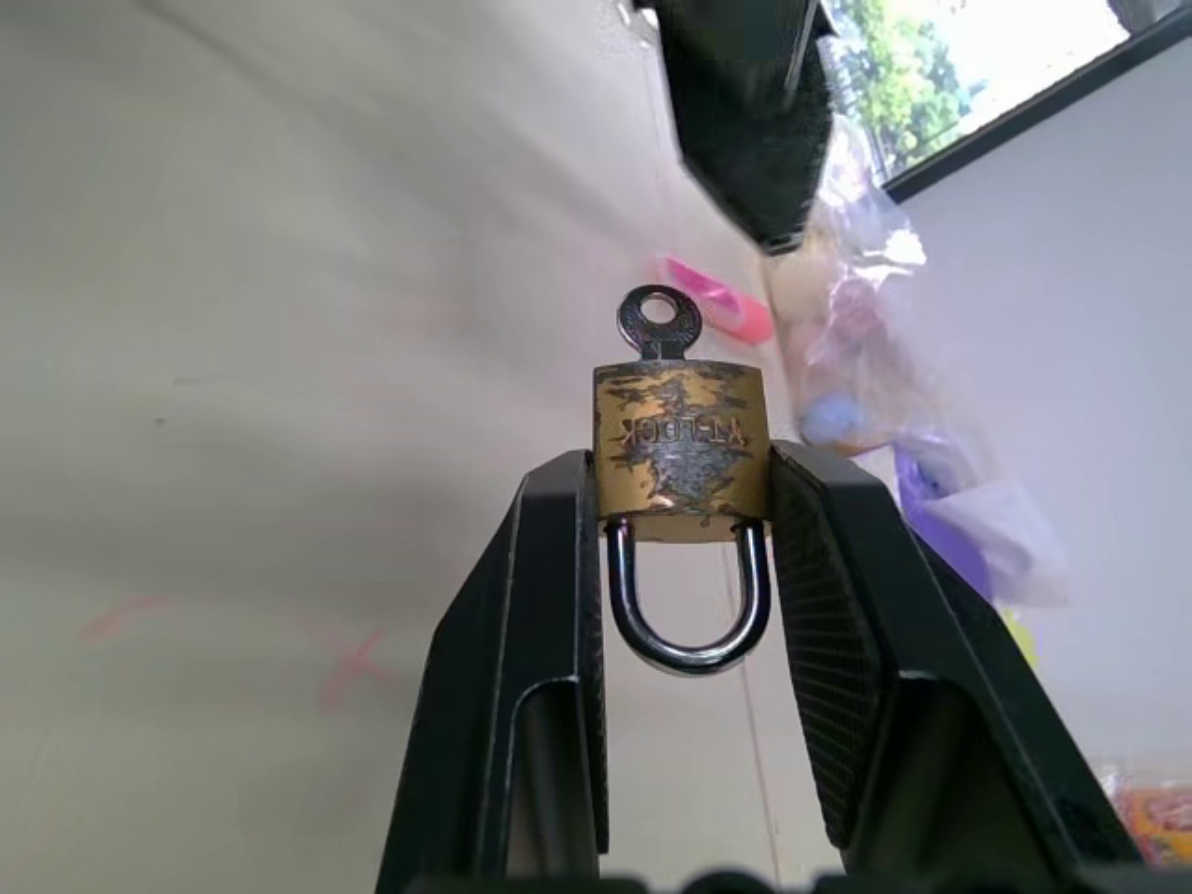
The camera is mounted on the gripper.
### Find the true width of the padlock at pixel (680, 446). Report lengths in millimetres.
Maybe 22 mm.

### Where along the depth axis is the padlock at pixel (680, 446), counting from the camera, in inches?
The padlock at pixel (680, 446) sits about 3.8 in away.

